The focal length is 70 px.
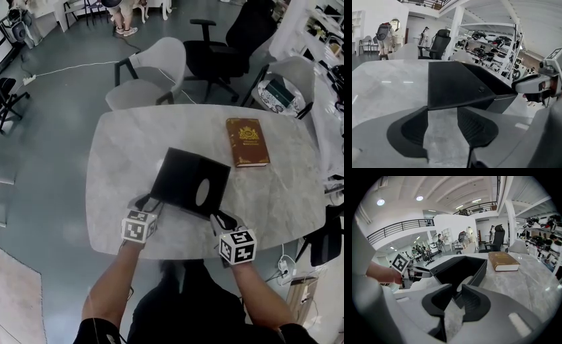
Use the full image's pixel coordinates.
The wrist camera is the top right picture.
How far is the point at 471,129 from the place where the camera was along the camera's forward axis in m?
0.078

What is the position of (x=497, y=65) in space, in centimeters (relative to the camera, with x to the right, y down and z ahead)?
(82.8, -34.1, 131.6)

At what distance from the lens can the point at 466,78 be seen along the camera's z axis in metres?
0.140

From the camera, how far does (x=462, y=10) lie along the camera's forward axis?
1808 millimetres

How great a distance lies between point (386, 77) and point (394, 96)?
0.119 m

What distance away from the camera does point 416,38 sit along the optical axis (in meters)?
3.718

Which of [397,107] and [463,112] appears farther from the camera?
[397,107]

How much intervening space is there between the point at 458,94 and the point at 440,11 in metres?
5.132

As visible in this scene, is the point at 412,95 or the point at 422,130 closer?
the point at 422,130

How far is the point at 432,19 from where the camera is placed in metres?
3.509

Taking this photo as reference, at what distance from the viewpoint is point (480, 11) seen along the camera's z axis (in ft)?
6.982

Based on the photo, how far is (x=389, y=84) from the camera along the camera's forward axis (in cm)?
17.2

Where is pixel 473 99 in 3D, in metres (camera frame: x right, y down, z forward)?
(0.027, 0.024, 0.114)

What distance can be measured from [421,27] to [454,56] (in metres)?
4.573

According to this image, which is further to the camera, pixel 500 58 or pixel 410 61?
pixel 500 58

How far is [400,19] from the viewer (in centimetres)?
147.0

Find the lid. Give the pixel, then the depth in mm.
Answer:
(455, 85), 125 mm

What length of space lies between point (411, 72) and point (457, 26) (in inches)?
108.77
